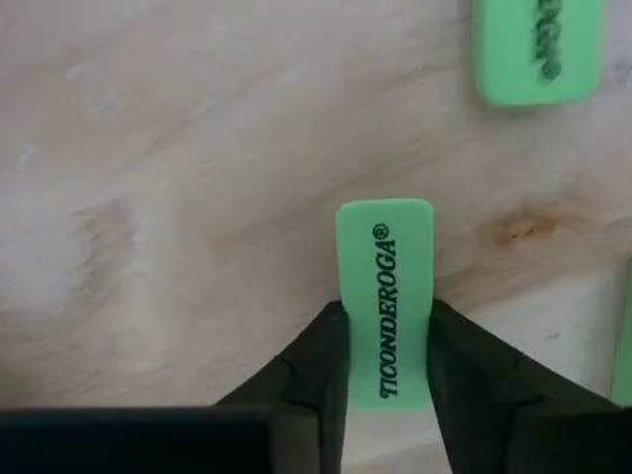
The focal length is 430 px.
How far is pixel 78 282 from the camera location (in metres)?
0.12

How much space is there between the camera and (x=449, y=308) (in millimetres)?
97

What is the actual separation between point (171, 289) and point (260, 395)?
0.204 feet

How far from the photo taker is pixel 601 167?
9.9cm

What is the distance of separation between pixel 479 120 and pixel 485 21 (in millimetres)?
22

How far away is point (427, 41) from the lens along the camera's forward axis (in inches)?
3.67

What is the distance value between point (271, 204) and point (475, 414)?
6.5 centimetres

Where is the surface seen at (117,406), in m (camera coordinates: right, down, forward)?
(-0.058, 0.050, 0.127)

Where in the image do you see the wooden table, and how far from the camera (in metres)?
[157, 198], 0.108 metres

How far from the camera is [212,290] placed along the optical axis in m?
0.12

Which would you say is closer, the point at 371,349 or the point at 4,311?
the point at 371,349

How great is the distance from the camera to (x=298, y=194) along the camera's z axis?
0.347 feet

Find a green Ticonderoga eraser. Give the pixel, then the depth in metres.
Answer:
(389, 296), 0.095 metres

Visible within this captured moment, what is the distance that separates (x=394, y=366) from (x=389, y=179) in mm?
44

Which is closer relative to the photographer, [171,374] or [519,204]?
[519,204]

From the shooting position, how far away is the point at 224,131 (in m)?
0.10

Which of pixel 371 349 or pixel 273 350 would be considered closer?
pixel 371 349

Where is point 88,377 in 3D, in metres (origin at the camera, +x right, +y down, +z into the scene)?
(-0.065, 0.040, 0.125)

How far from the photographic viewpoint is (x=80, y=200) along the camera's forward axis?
110 millimetres
